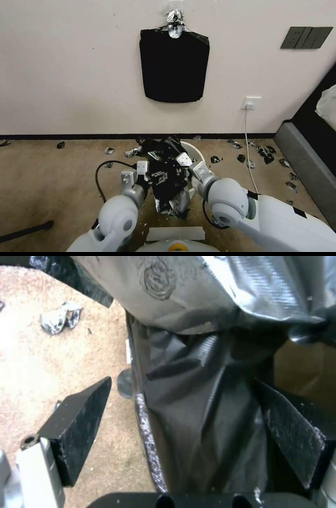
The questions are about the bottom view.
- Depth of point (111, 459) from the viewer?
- 35.1 cm
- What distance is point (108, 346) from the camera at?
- 42.4 cm
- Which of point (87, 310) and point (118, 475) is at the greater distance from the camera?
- point (87, 310)
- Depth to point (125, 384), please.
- 40.5 cm
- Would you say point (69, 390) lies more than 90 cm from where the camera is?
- no
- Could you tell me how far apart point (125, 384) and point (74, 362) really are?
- 12.3 cm
